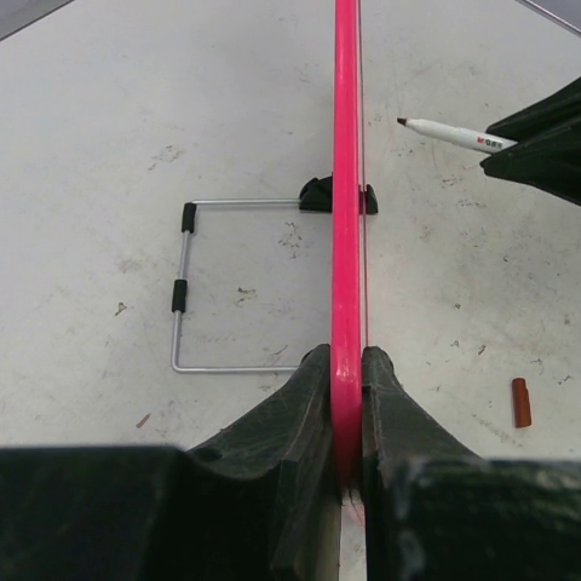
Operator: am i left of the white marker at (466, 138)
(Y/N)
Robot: Y
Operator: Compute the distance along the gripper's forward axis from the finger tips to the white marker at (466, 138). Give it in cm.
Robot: 16
